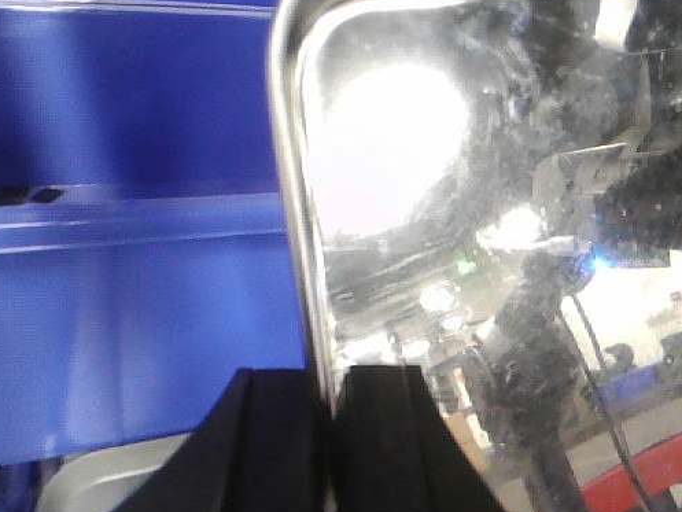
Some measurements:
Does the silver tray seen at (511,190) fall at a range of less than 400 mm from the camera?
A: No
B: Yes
B: Yes

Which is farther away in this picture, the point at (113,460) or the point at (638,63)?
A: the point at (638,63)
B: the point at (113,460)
B: the point at (113,460)

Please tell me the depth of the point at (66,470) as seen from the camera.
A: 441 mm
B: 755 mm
A: 441 mm

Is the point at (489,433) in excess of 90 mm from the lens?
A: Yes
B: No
A: Yes

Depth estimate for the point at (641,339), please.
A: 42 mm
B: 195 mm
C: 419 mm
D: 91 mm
B: 195 mm

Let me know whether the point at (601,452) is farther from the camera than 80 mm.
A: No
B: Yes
B: Yes

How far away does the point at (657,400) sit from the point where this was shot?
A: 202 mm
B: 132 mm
A: 202 mm

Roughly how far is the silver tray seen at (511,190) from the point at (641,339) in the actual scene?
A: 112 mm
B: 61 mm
B: 61 mm

